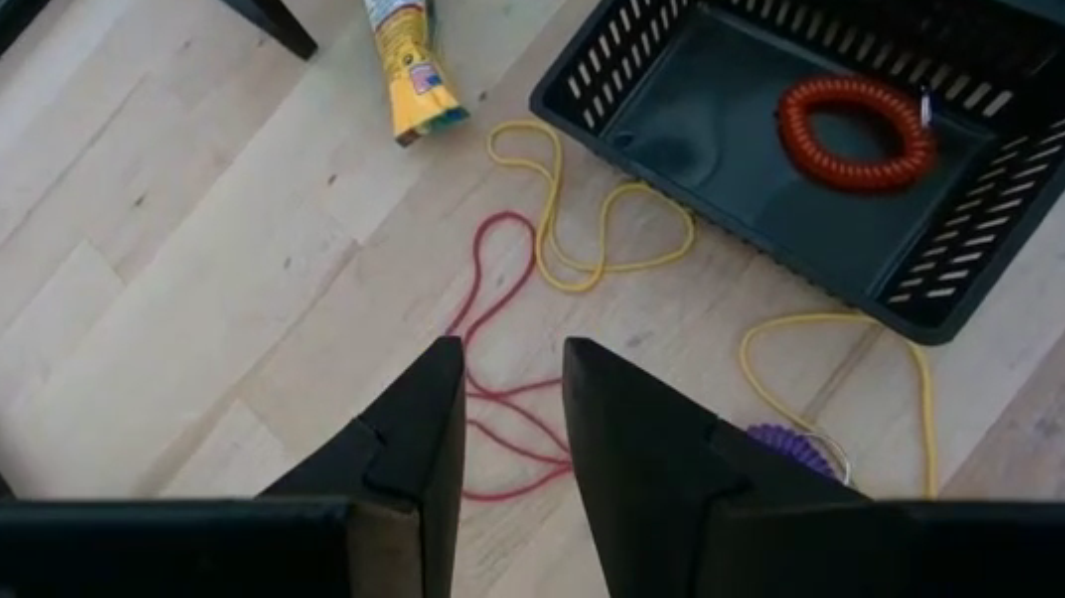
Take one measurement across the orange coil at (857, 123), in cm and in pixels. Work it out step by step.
True size ~ 4.5 cm
Edges: (857, 78), (857, 191)
Size in the image = 191 - 78 = 113 px
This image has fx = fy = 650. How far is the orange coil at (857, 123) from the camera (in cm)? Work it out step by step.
Distance = focal length * true size / size in the image = 650 * 4.5 / 113 = 25.9 cm
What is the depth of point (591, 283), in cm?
27.2
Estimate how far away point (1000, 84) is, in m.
0.22
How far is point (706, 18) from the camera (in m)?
0.28
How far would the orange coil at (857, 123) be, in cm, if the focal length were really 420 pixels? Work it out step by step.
Distance = focal length * true size / size in the image = 420 * 4.5 / 113 = 16.7 cm
